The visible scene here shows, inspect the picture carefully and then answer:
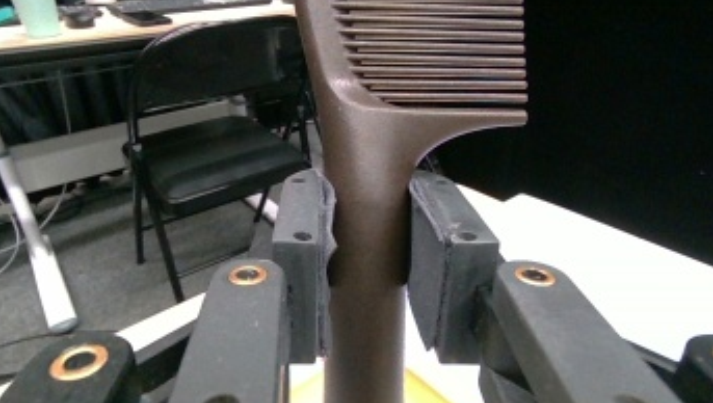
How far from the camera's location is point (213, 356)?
0.056m

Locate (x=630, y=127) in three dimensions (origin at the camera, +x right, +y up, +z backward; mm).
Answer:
(528, 142, -893)

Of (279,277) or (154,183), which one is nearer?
(279,277)

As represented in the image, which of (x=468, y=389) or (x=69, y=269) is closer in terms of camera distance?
(x=468, y=389)

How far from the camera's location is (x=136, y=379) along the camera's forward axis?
61 mm

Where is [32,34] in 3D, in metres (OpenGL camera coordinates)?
(-0.657, 0.339, -0.880)

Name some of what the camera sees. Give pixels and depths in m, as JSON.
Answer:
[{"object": "brown comb", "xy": [383, 167], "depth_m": 0.099}]

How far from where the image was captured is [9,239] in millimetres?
1507

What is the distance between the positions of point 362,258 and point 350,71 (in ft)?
0.136

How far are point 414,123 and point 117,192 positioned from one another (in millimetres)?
1996

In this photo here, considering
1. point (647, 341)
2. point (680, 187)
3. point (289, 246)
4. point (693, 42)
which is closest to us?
point (289, 246)

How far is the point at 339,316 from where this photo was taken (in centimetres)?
10.2

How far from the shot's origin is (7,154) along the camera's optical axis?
1.209 meters

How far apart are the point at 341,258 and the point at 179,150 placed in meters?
1.164

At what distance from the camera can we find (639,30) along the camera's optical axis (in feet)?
2.726

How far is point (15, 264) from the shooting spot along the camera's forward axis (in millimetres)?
1397

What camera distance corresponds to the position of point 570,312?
0.217 ft

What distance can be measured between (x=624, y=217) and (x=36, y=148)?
1.547m
